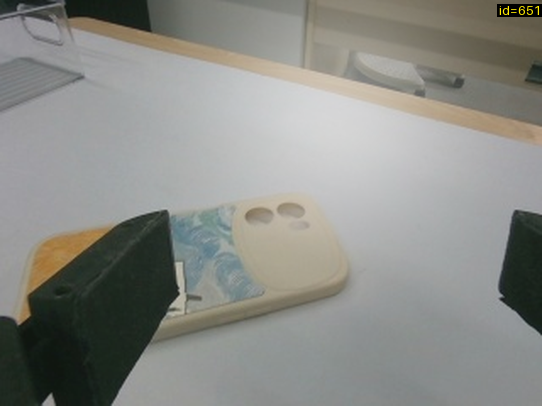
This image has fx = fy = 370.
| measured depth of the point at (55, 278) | 6.9cm |
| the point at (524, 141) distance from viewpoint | 37.0cm |
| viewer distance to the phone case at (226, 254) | 21.2cm |
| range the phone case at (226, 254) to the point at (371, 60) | 192.6cm |
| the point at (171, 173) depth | 28.7cm |
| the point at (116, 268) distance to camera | 7.3cm |
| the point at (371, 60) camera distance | 188.4cm |
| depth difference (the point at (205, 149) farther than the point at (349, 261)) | 9.0cm |
